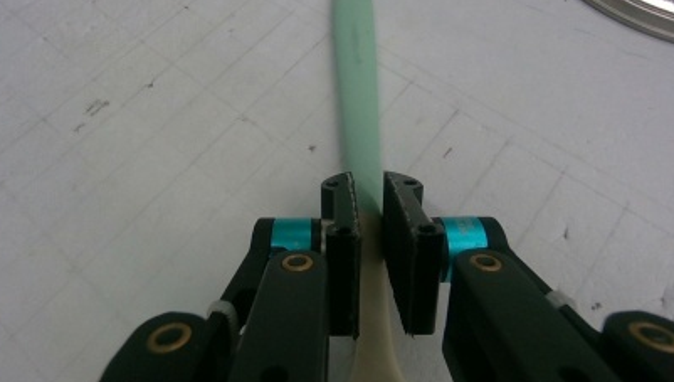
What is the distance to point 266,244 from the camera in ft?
0.25

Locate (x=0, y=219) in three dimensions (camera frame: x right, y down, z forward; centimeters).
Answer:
(-11.0, 0.9, 11.7)

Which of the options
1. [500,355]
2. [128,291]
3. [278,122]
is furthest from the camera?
[278,122]

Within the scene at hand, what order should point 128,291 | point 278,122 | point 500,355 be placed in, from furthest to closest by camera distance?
point 278,122
point 128,291
point 500,355

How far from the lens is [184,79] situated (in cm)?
13.7

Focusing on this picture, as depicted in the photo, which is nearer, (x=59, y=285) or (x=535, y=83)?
(x=59, y=285)

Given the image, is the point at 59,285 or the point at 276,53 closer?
the point at 59,285

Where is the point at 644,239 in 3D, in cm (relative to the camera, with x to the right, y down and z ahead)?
(9.0, 1.4, 10.8)

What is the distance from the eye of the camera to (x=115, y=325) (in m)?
0.10

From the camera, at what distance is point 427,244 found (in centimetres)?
7.1

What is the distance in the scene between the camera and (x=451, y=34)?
0.14 metres

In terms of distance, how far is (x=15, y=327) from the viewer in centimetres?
10.4

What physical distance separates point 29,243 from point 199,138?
0.06m

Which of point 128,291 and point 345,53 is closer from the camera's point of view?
point 128,291

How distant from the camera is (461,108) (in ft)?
0.42

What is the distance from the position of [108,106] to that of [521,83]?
15.1 cm

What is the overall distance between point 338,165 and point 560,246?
71 mm

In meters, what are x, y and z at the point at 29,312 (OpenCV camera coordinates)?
(-0.091, 0.036, 0.105)

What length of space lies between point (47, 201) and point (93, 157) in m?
0.02

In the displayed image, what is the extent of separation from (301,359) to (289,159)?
0.08 m

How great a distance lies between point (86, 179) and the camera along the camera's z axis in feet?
0.40

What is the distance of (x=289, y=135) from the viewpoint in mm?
126

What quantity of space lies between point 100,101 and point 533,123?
15.6 cm
